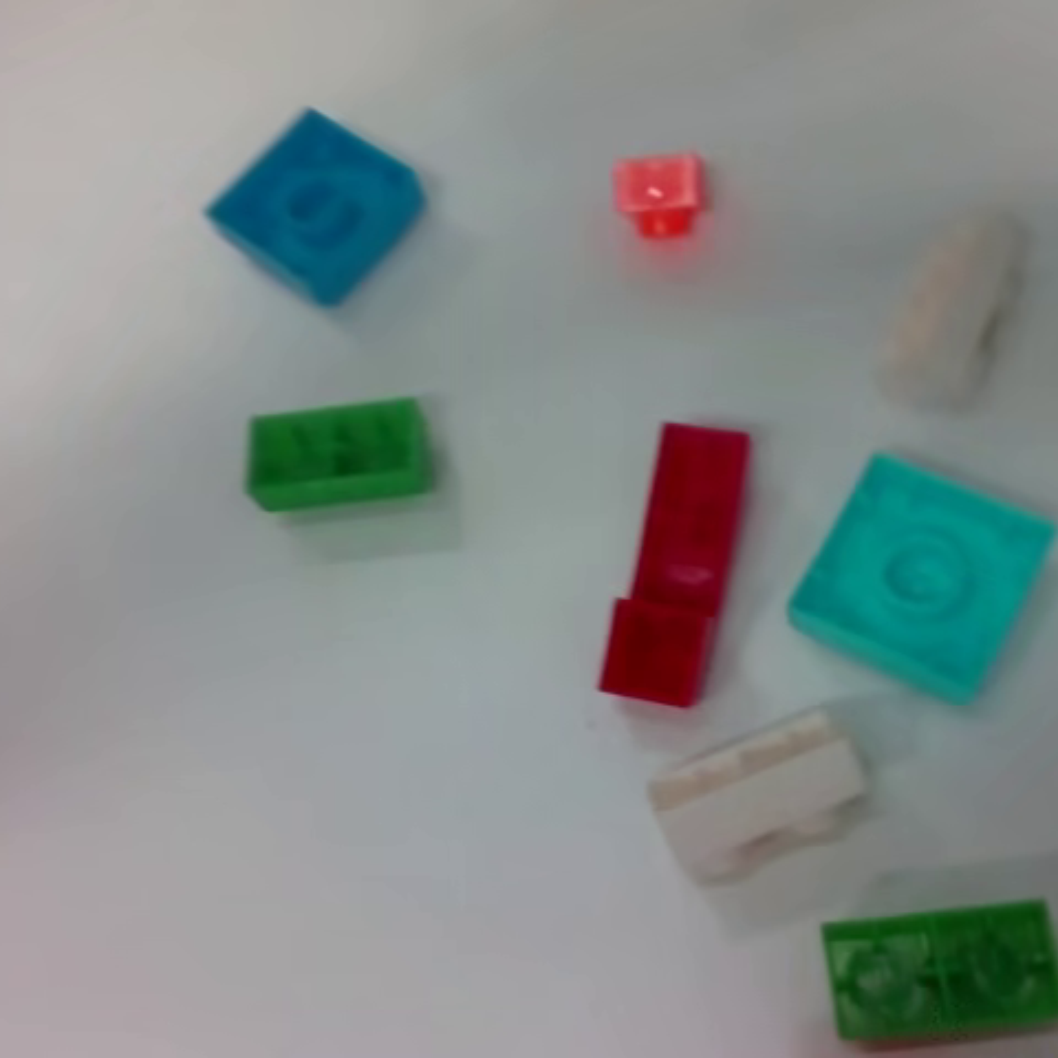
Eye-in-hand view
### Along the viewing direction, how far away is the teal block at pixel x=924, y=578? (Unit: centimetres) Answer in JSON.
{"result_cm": 21.4}

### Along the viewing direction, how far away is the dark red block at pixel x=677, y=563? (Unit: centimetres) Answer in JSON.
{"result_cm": 22.4}

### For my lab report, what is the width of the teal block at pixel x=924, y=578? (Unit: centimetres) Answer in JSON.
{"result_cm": 3.2}

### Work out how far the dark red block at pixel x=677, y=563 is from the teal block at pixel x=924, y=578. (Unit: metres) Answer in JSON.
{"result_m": 0.040}

